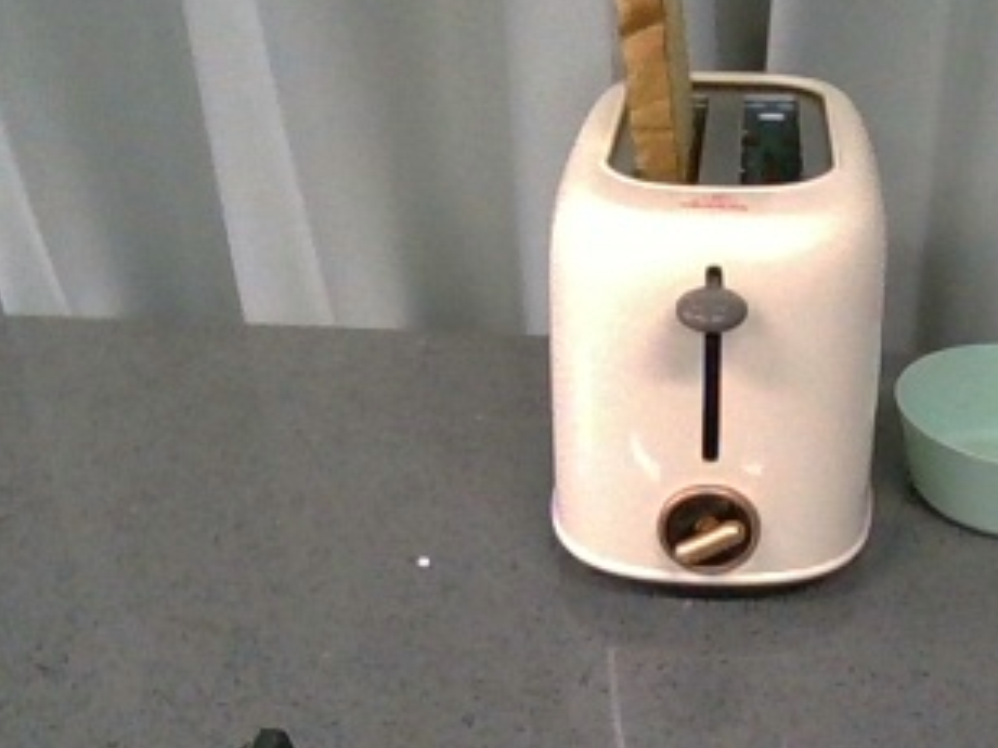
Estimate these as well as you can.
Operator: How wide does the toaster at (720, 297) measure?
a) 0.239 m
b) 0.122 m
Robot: b
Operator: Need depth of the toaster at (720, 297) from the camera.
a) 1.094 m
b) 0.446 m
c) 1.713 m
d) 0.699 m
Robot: b
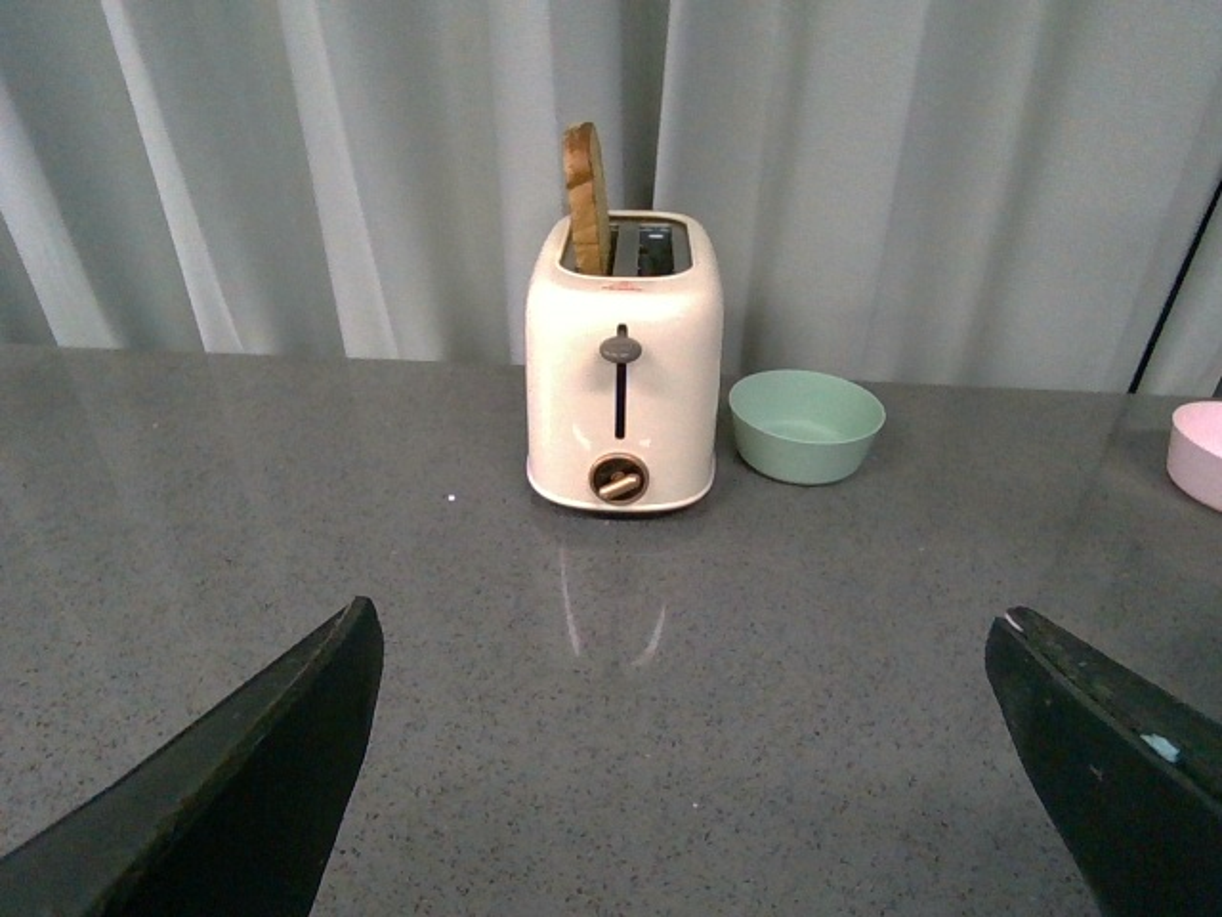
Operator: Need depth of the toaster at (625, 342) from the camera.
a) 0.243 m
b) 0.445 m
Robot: b
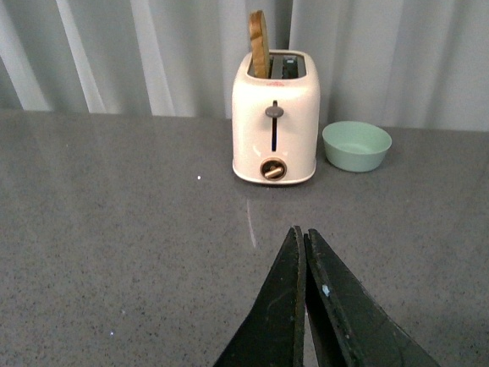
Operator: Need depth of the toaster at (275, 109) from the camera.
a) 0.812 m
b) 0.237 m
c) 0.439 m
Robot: c
